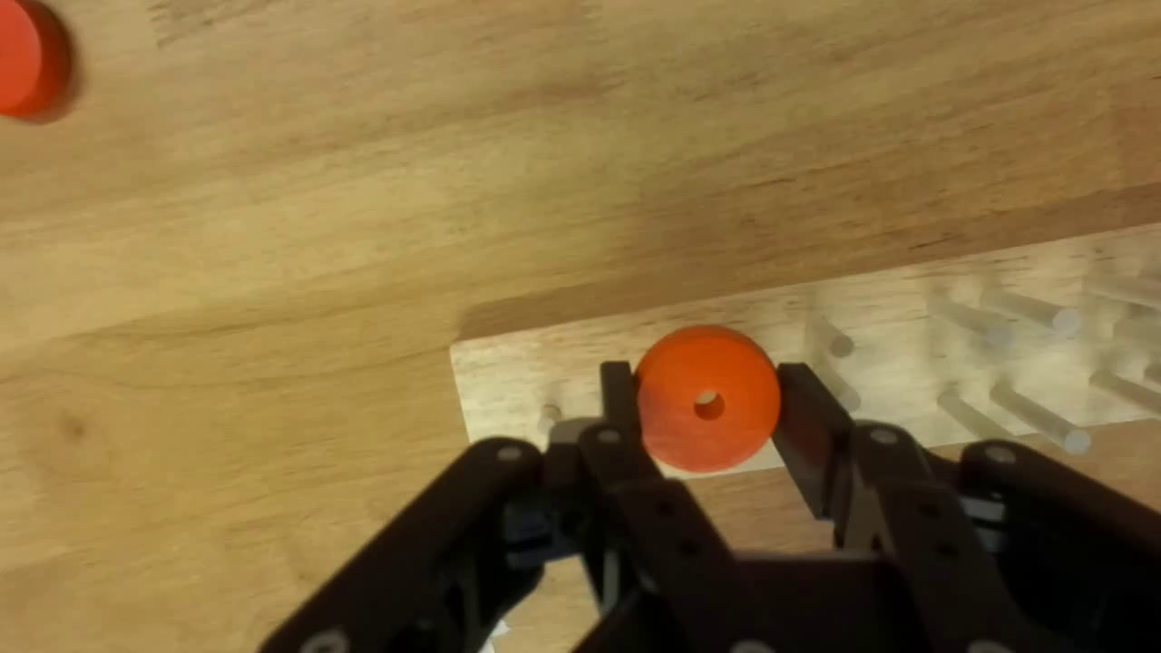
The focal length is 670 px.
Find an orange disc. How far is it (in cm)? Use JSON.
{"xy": [707, 379], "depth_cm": 15.6}
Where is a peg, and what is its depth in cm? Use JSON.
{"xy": [1054, 427], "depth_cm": 15.9}
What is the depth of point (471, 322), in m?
0.210
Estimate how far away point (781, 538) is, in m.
0.213
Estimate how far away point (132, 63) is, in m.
0.205
